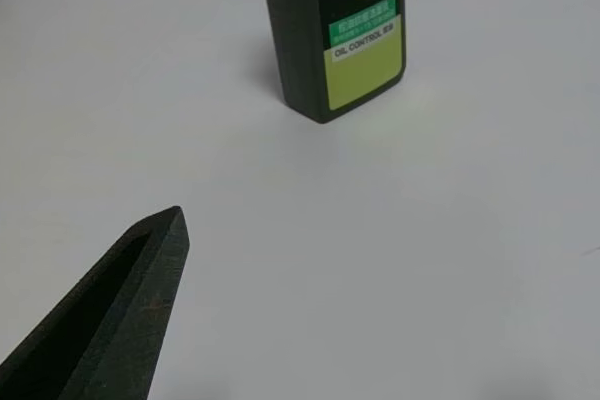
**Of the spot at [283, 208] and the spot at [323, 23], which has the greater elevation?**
The spot at [323, 23]

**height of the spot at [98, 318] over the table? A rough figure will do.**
11 centimetres

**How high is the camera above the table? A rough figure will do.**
18 centimetres

